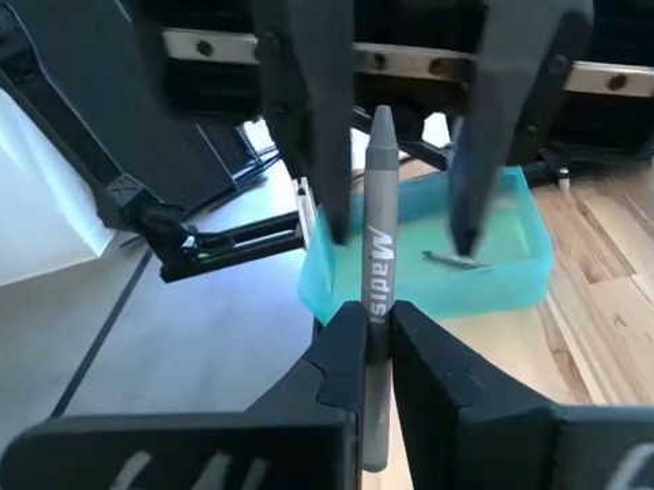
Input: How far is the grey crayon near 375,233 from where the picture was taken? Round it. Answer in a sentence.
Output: It's about 0.1 meters away.
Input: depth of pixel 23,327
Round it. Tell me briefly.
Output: Around 2.4 meters.
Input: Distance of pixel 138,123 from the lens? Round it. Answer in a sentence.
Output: I'd say 2.6 meters.
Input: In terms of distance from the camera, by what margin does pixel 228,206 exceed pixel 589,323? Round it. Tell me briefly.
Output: Approximately 2.4 meters.
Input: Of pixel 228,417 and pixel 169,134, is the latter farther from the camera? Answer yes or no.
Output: Yes
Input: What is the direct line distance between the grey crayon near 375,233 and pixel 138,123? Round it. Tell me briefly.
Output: About 2.8 meters apart.
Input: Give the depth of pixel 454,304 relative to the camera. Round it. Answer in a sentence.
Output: It's 0.4 meters away.
